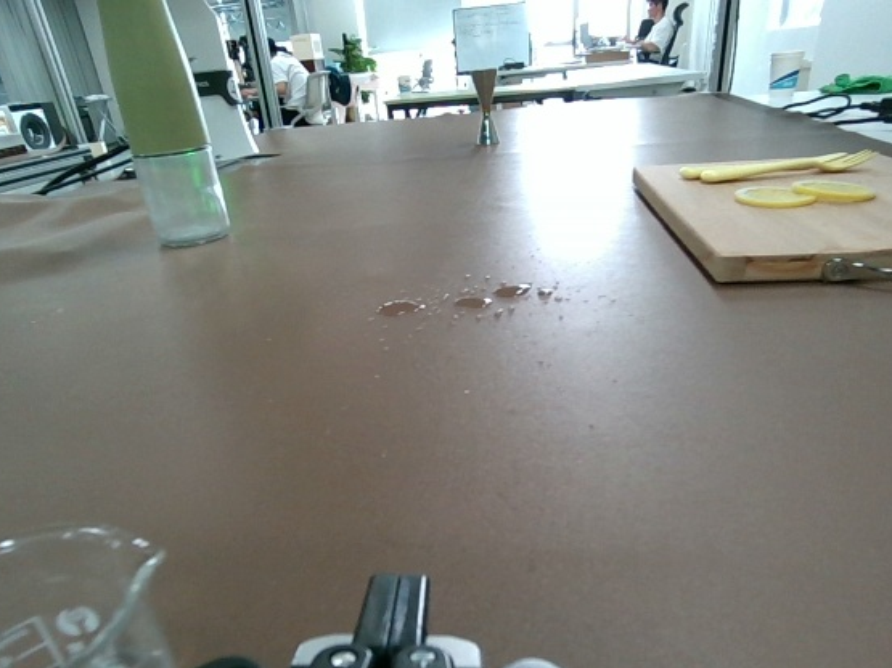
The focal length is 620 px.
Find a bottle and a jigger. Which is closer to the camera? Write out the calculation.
Bottle: pixel (155, 87), depth ≈ 53.2 cm
Jigger: pixel (482, 79), depth ≈ 103.7 cm
Depths: 53.2 < 103.7
Closer to the camera: bottle
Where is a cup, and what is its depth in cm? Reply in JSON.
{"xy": [44, 638], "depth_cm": 17.6}
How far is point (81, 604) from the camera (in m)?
0.187
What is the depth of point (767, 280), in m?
0.375
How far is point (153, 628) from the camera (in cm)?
17.7
